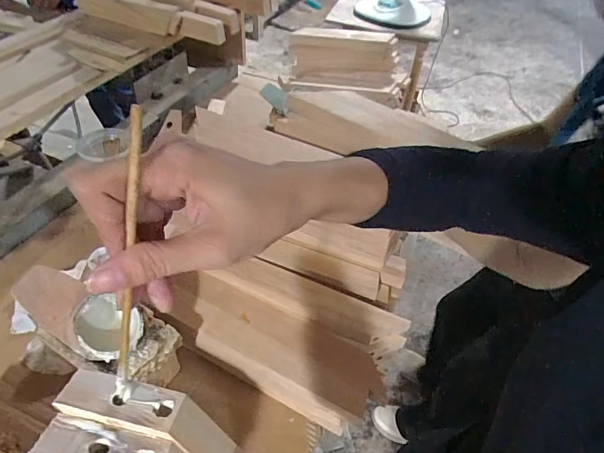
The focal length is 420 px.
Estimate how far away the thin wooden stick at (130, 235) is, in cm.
22.2
